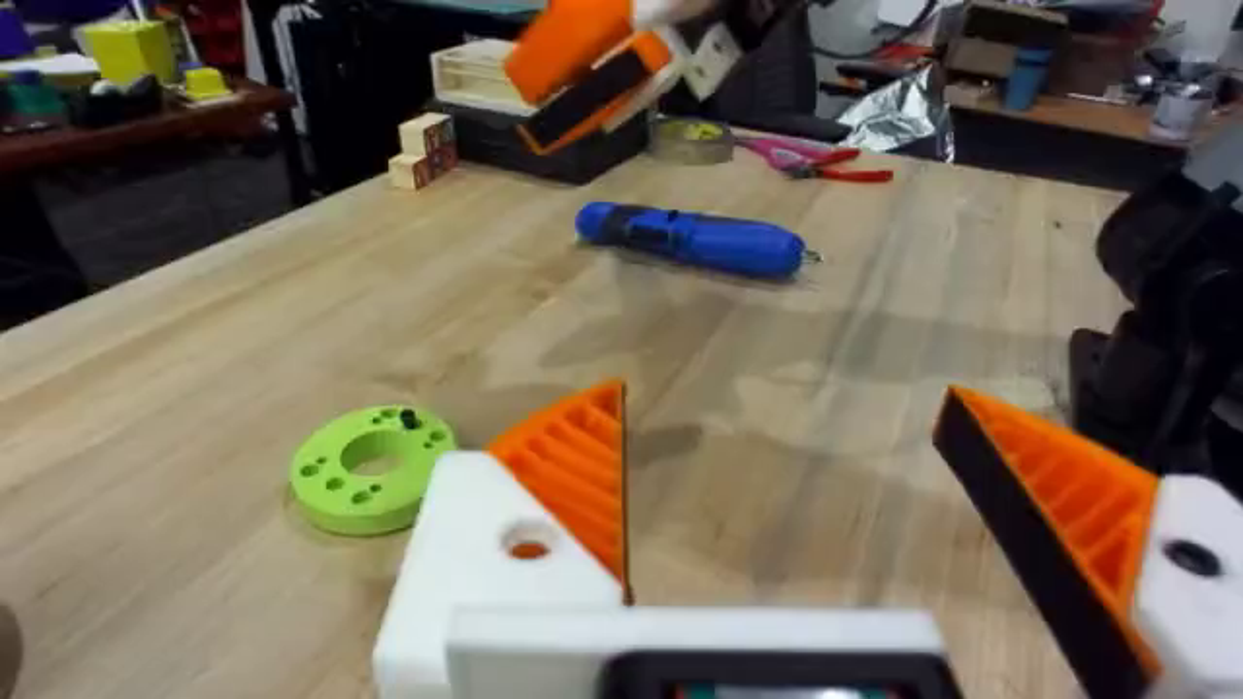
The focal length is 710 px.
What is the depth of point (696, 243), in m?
0.61
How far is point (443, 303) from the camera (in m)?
0.57
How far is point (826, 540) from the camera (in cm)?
37.1
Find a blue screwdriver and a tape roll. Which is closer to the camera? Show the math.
Blue screwdriver: at (740, 245), depth ≈ 59.4 cm
Tape roll: at (692, 142), depth ≈ 85.2 cm
Compare the depths: 59.4 < 85.2
Answer: blue screwdriver
